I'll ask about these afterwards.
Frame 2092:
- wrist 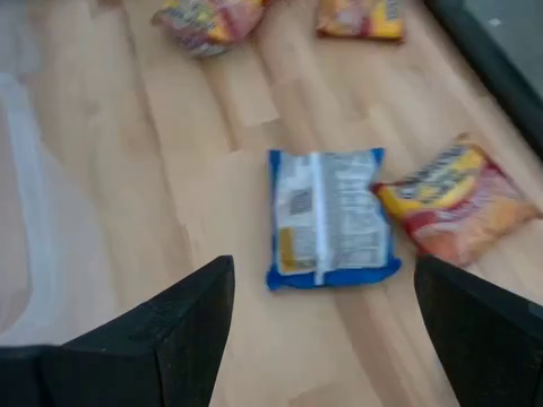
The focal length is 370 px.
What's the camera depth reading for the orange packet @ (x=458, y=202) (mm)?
329
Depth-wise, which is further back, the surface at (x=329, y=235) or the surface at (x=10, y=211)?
surface at (x=10, y=211)
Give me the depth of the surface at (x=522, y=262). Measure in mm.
337
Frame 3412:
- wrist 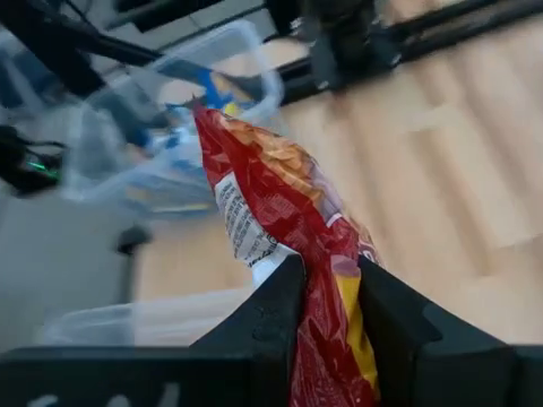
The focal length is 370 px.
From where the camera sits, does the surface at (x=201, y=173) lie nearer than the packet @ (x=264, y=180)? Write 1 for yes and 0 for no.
0
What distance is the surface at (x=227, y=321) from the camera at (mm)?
66
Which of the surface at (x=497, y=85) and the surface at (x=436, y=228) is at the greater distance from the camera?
surface at (x=497, y=85)
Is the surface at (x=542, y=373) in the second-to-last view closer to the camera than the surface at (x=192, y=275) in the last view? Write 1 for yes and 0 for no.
1
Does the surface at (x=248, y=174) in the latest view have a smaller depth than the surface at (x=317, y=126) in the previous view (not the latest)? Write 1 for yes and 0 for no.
1
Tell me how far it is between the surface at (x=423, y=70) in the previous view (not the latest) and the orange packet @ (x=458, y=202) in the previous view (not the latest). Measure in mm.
204
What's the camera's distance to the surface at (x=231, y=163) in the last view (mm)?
121
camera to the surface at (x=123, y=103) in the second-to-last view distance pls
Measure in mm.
427
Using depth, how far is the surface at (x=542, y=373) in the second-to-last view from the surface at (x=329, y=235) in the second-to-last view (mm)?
251
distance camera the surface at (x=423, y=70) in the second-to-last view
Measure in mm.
447
